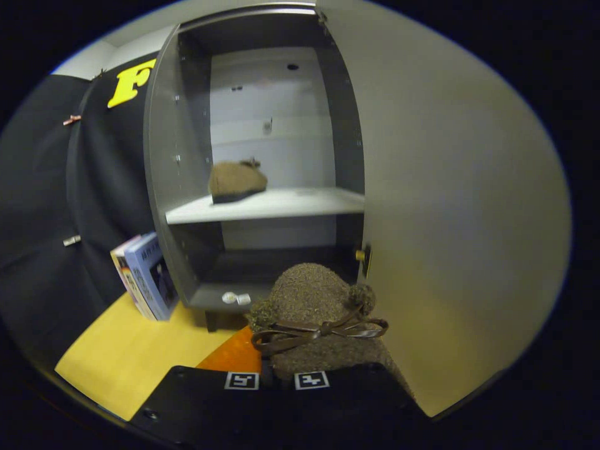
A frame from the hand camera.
more distant: point [232, 153] or point [229, 290] - point [232, 153]
sensor-to-point [277, 220] distance - 24.1 inches
point [223, 252] distance from viewpoint - 23.7 inches
